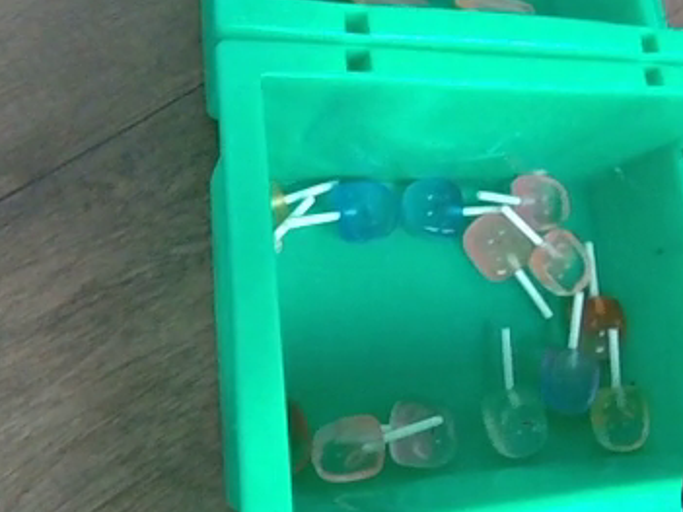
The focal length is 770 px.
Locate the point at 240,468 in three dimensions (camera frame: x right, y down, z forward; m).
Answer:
(-0.020, 0.042, 0.157)

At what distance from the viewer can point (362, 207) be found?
0.25 meters

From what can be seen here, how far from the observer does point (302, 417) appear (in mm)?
237

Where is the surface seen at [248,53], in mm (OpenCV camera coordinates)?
(-22, -48, 177)

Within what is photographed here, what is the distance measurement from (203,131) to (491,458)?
0.14 meters

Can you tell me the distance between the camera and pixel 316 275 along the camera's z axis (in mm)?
250

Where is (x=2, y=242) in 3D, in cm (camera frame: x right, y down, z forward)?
(-10.1, -0.4, 22.6)

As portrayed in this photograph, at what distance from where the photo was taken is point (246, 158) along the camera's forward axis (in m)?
0.17

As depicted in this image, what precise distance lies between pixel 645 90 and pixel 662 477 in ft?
0.34

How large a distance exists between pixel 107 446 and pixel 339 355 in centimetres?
7.5

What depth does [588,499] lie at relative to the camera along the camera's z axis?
0.18 metres

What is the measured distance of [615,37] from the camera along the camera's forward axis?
0.690 feet

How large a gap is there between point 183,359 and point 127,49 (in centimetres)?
10.4

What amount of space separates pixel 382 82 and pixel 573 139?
0.280ft

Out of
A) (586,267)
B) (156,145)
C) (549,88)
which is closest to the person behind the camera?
(549,88)

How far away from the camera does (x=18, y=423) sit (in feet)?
0.71

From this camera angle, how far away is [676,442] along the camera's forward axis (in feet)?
0.84

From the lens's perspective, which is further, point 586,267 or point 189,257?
point 586,267

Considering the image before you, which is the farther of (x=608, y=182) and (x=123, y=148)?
(x=608, y=182)

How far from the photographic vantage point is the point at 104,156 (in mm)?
241

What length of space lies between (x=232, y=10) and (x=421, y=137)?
0.245 ft

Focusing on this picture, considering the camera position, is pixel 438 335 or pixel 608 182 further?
pixel 608 182

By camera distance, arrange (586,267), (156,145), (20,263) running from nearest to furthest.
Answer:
(20,263) < (156,145) < (586,267)
